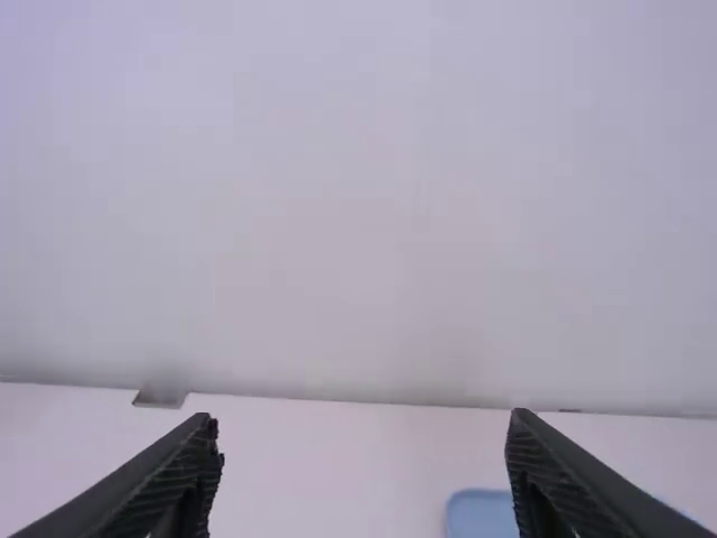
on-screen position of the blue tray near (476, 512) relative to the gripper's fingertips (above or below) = below
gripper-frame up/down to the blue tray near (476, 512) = down 358 mm
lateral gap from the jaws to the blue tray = right 122 mm
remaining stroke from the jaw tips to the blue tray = 237 mm
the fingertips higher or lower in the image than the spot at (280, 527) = higher
